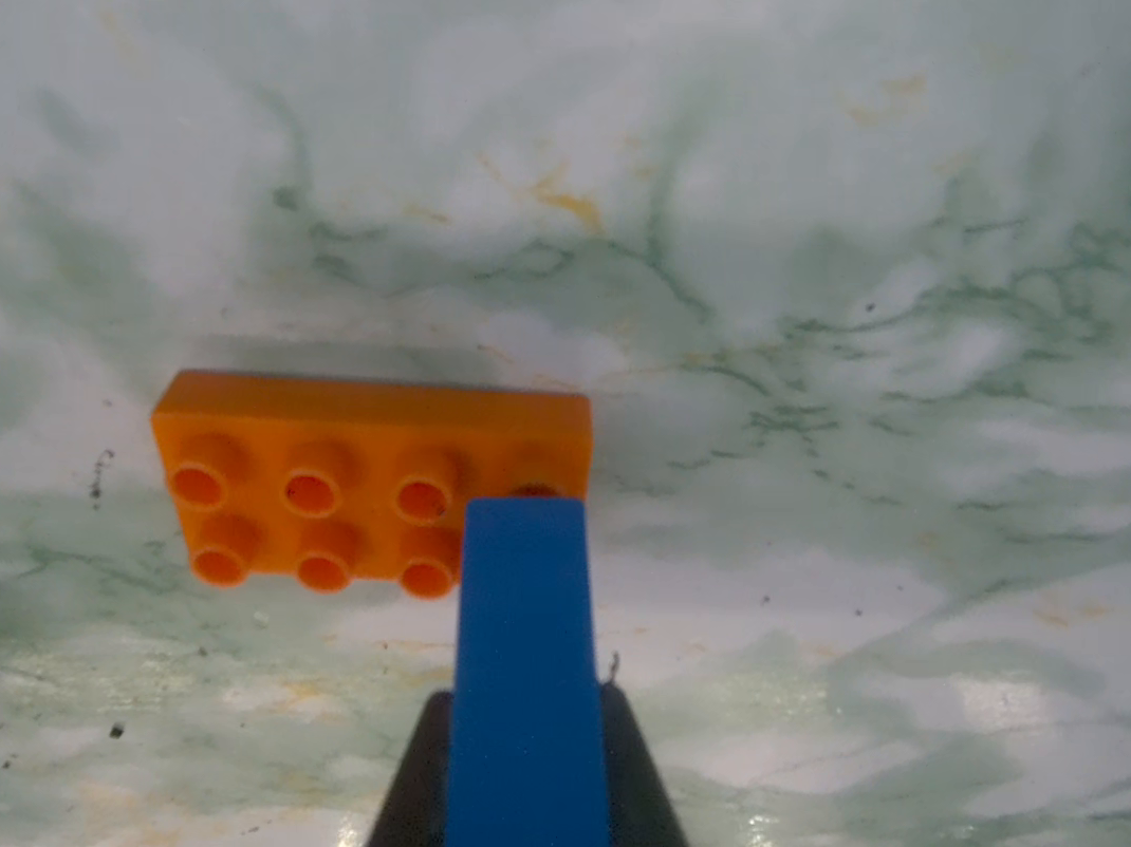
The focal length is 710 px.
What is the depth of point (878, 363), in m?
0.104
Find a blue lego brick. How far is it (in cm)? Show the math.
Position in the image: (529, 674)
Opposite edges: (450, 735), (603, 735)
Size in pixels = 603 − 450 = 153 px
True size ≈ 1.5 cm
Depth = focal length × true size ÷ size in pixels = 710 × 1.5 ÷ 153 = 7.0 cm
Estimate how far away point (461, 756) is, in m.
0.069
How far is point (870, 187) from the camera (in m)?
0.090
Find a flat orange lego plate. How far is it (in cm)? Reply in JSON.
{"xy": [318, 475], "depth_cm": 9.6}
